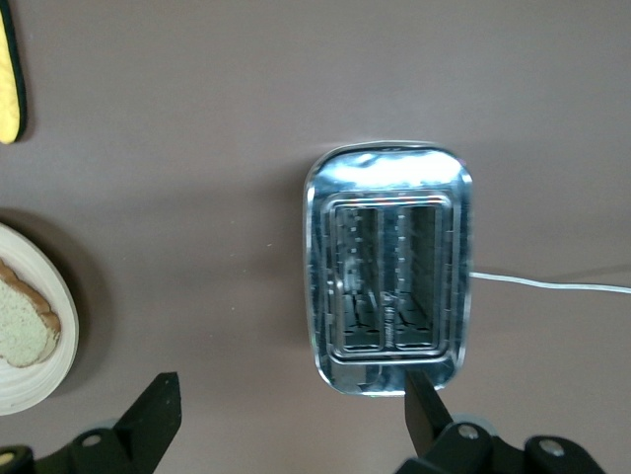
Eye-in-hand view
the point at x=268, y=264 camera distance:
547 mm.
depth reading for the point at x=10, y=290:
533 mm.
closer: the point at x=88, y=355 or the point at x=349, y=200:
The point at x=349, y=200.
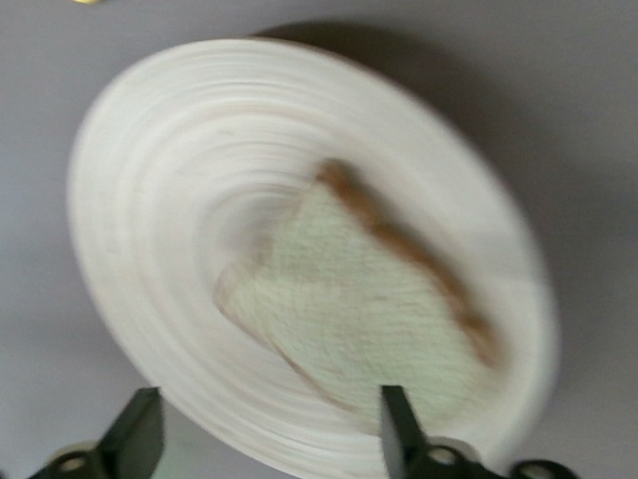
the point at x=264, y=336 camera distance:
304 mm.
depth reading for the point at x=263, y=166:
269 mm.
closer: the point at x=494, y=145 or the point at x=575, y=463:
The point at x=494, y=145.
